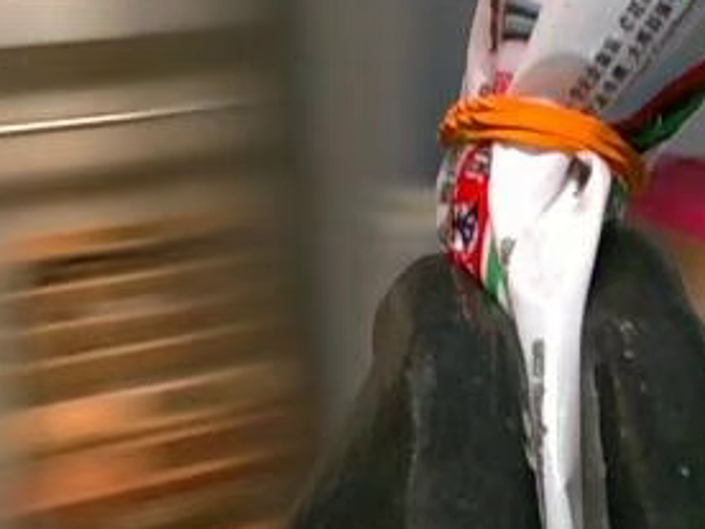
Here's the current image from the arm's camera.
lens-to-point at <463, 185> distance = 84 mm.
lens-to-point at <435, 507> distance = 63 mm.
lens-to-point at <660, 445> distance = 64 mm.
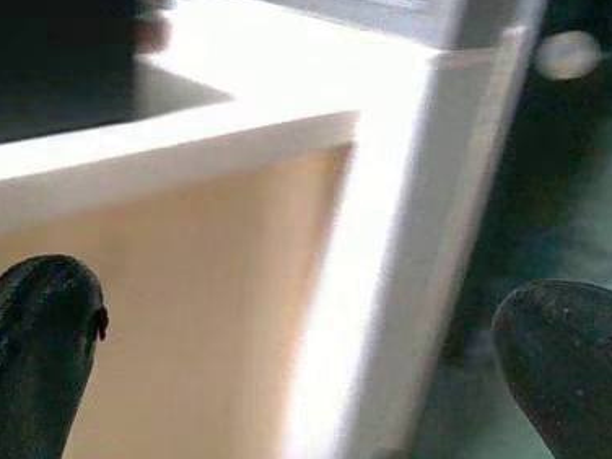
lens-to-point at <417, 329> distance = 742 mm.
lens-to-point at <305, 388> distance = 760 mm.
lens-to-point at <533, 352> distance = 95 mm.
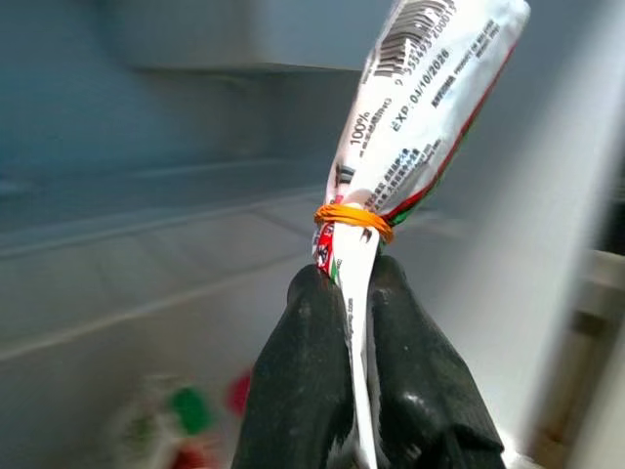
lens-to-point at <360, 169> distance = 85 mm.
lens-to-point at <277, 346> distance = 66 mm.
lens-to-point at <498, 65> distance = 84 mm.
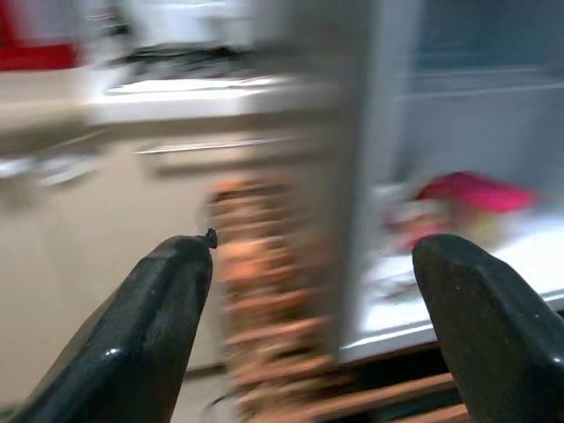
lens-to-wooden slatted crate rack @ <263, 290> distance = 442 mm.
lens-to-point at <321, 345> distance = 373 mm.
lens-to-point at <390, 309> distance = 351 mm.
